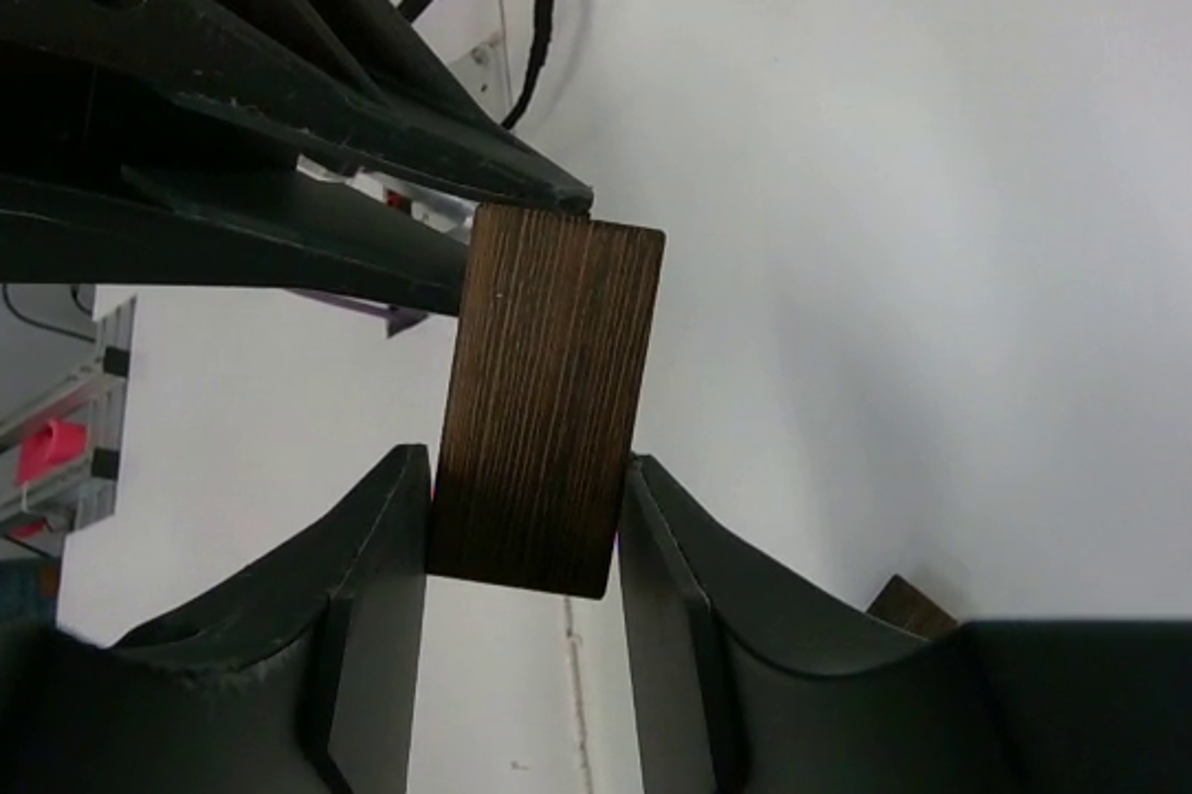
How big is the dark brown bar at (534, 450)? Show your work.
Physical size ≈ 5.8 cm
Opposite edges: (514, 586), (571, 219)
Size in the image = sqrt((571 - 514)^2 + (586 - 219)^2) = 371 px
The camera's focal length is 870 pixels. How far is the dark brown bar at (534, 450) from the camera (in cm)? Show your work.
Depth = focal length * physical size / size in the image = 870 * 5.8 / 371 = 13.6 cm
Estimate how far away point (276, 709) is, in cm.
5.7
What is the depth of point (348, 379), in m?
0.64
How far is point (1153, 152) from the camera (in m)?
0.35
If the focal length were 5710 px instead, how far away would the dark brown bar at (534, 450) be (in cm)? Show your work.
Depth = focal length * physical size / size in the image = 5710 * 5.8 / 371 = 89.3 cm
